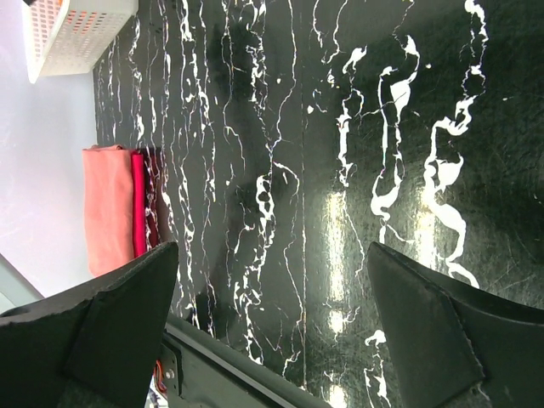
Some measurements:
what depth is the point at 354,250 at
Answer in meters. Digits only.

0.259

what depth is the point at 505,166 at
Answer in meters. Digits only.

0.183

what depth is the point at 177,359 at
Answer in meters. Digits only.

0.490

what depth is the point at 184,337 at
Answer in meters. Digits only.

0.495

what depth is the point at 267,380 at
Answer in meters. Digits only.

0.353

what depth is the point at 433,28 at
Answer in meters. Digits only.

0.204

